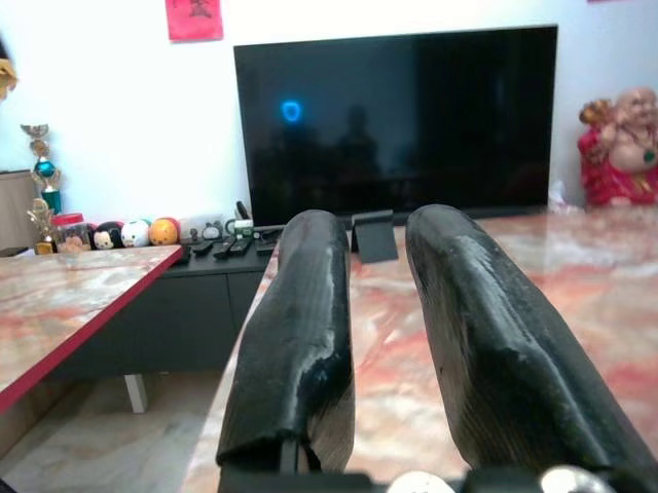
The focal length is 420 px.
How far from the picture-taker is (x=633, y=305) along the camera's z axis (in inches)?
17.98

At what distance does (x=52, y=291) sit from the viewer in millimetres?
684

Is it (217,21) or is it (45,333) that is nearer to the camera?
(45,333)

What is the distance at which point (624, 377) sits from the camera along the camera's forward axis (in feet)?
1.10

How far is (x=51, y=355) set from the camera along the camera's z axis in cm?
47.3

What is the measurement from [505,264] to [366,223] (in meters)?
0.63

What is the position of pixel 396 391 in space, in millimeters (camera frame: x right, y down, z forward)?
(61, 131, 347)

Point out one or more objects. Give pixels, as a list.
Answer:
- dark TV (396, 123)

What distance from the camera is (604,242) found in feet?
2.25

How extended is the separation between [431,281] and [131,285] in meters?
0.70

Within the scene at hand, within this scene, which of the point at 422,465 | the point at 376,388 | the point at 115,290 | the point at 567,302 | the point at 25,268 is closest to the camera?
the point at 422,465

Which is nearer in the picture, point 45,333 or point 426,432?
point 426,432

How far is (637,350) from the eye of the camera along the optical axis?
1.224 ft

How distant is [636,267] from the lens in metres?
0.57

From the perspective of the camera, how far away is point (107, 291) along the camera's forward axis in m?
0.67

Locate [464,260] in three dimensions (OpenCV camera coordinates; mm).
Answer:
(24, 4, 71)

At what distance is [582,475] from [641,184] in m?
1.73

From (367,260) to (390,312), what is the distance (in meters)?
0.20
